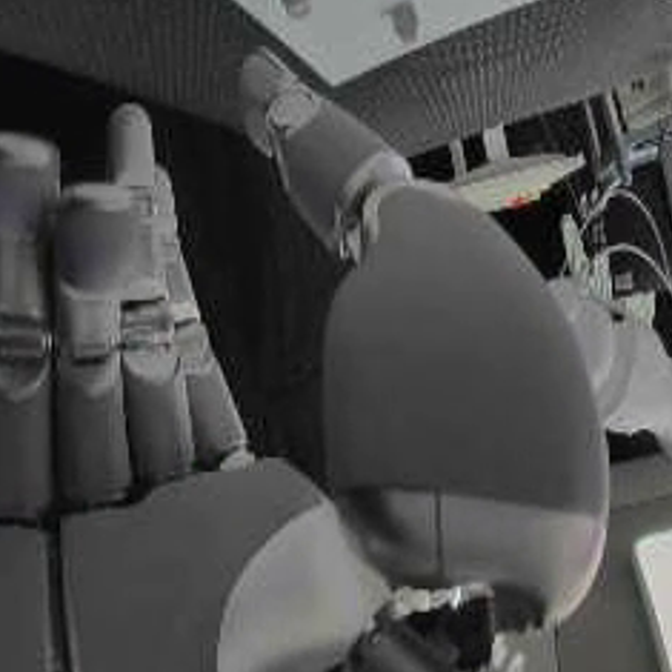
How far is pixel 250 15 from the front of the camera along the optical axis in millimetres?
227

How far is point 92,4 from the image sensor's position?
6.30 inches

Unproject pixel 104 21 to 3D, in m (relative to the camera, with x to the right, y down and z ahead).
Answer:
(-0.143, -0.157, 0.178)

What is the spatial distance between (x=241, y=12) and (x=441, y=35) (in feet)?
0.637

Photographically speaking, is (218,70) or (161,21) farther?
(218,70)

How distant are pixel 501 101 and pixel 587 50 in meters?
0.155

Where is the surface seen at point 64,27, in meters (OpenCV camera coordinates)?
(-0.167, -0.152, 0.166)

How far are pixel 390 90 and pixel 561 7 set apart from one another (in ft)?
0.671

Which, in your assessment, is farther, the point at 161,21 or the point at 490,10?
the point at 490,10

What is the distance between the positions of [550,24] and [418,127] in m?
0.264

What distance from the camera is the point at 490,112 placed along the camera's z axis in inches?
22.45

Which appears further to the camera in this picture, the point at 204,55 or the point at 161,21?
the point at 204,55

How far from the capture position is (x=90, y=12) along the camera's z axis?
6.54 inches

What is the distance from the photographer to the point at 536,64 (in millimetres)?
415

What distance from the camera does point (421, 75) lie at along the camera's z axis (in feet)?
1.292

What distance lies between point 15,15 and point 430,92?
44.9cm

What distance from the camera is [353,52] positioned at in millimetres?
308

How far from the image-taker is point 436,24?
288 mm

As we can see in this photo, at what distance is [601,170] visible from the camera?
4.022ft

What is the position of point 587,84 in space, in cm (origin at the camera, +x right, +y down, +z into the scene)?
(42.9, -29.7, 51.3)

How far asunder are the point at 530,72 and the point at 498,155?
3.160ft
